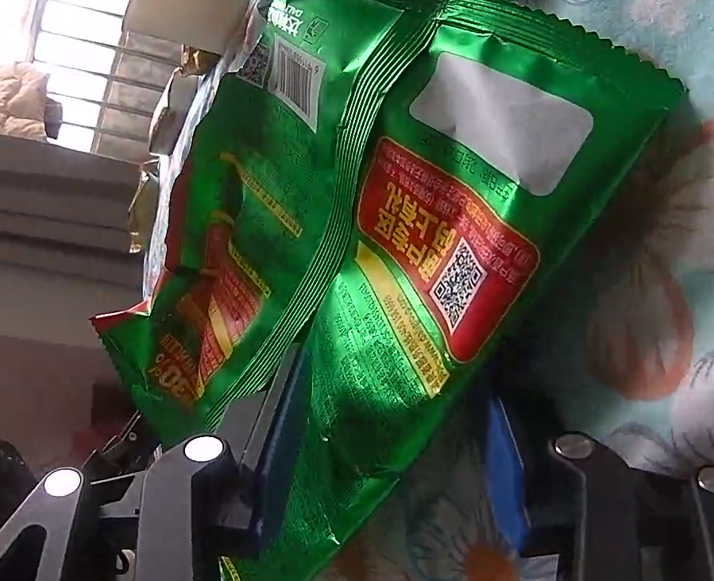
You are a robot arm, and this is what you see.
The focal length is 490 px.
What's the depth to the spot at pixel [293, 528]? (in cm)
About 13.5 cm from the camera.
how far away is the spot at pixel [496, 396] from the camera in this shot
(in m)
Looks like 0.100 m.
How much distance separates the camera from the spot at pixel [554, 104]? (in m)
0.077 m.
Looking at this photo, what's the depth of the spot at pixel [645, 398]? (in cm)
8.1 cm, roughly.
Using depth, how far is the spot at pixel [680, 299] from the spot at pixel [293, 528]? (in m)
Estimated: 0.121 m.
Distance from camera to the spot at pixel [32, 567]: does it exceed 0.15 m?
No
